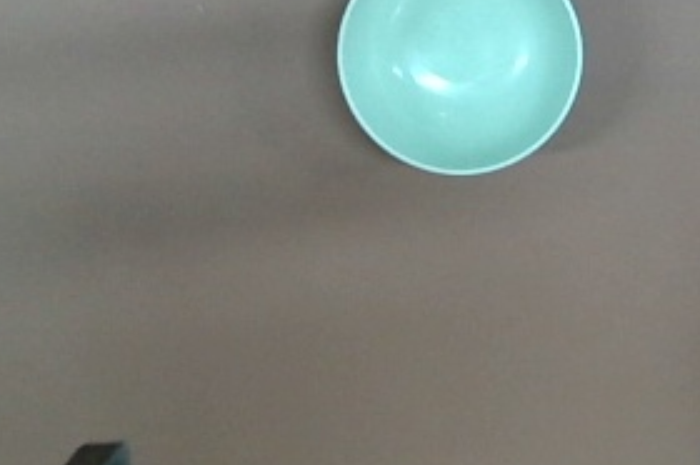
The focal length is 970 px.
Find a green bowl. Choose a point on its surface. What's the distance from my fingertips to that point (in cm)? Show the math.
Where the fingertips would meet: pixel (422, 451), depth: about 16.4 cm
Green bowl: pixel (461, 51), depth: about 57.5 cm
Ahead = object depth - fingertip depth = 57.5 - 16.4 = 41.1 cm
Right of the fingertips: about -0.4 cm
Down from the fingertips: about -8.8 cm
Straight-line distance = sqrt(ahead^2 + right^2 + down^2) = sqrt(41.1^2 + (-0.4)^2 + (-8.8)^2) = 42.0 cm
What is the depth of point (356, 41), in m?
0.555
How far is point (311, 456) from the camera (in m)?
0.652
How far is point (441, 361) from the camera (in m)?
0.636
